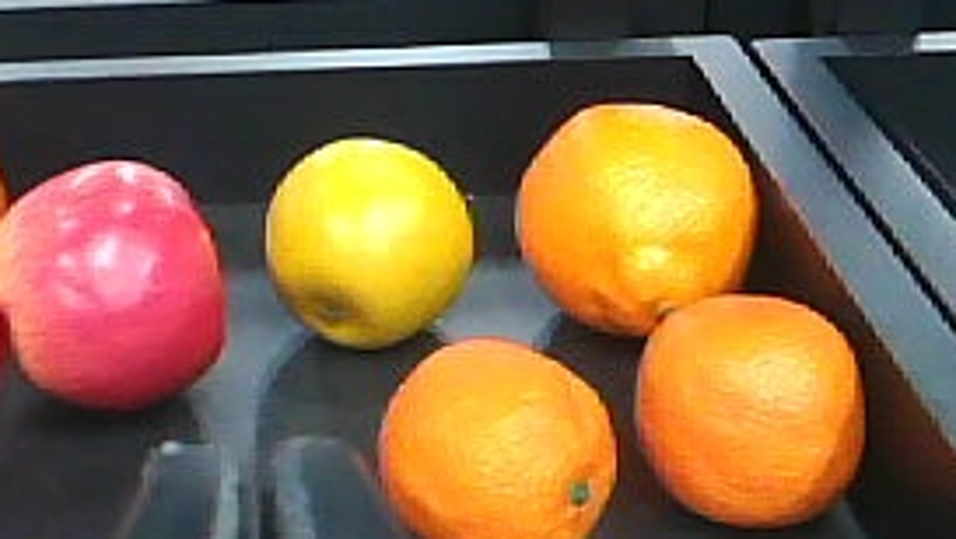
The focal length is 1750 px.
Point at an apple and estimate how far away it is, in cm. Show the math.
Pixel: (103, 267)
Opposite edges: (71, 169), (150, 405)
Size in the image = √((150 - 71)² + (405 - 169)²) = 249 px
Real size ≈ 9.1 cm
Distance = focal length · real size / size in the image = 1750 · 9.1 / 249 = 64.0 cm
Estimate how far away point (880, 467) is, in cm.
55.7
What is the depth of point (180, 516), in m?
0.106
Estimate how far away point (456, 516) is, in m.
0.537
